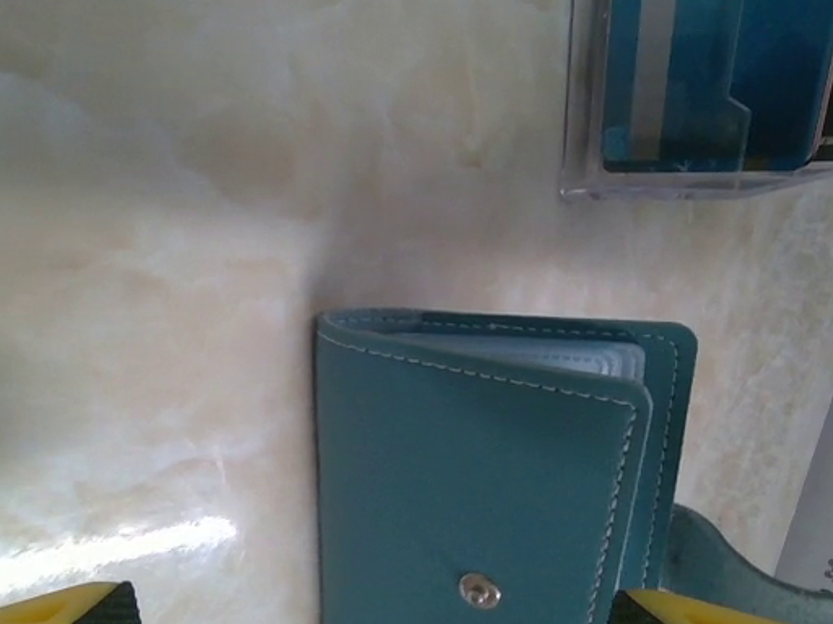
Would the credit cards seen at (721, 69) be left of centre in a horizontally flipped copy of this image?
Answer:
yes
Suppose I mirror this picture across its vertical axis. Would the credit cards seen at (721, 69) then appear on the right or left?
Answer:
left
